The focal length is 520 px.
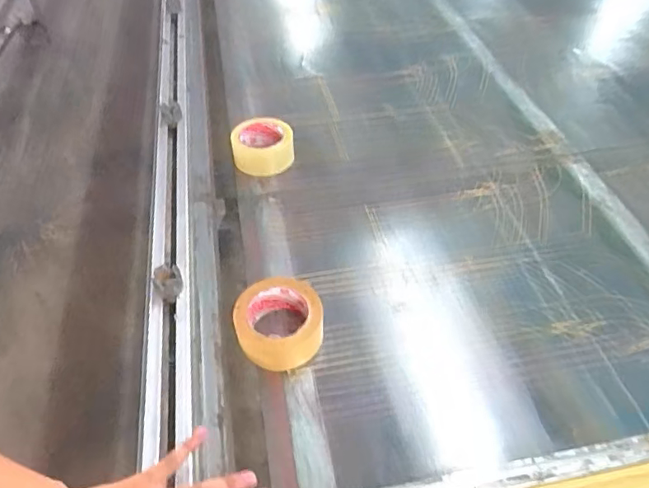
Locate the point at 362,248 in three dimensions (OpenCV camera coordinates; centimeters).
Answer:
(5.6, 0.7, 75.2)

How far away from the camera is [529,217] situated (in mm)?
775

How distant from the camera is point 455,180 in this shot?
844mm

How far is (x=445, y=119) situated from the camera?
0.93 metres

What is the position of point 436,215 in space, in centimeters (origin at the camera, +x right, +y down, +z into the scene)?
(17.1, -4.3, 78.9)

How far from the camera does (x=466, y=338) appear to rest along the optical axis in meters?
0.66

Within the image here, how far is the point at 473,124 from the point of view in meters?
0.92

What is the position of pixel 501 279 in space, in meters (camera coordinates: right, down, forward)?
(0.242, 0.048, 0.708)

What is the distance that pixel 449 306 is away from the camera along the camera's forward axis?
0.69 metres

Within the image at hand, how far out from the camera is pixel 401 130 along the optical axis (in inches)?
36.54

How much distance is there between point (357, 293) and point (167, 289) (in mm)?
252

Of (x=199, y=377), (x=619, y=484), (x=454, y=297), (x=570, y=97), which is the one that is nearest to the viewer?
(x=619, y=484)

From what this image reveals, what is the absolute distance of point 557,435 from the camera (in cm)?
57.5

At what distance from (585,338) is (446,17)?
0.84m

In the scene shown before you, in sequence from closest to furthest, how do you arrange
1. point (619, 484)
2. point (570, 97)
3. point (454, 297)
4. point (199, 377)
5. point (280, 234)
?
1. point (619, 484)
2. point (199, 377)
3. point (454, 297)
4. point (280, 234)
5. point (570, 97)

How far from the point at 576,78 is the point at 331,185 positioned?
22.31 inches

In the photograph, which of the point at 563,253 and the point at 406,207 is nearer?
the point at 563,253

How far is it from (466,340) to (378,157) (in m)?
0.38

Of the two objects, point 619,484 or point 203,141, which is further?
point 203,141

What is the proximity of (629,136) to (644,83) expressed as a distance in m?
0.16

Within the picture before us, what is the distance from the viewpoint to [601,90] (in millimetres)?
966

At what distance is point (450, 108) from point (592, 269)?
0.40 m

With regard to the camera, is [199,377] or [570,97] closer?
[199,377]
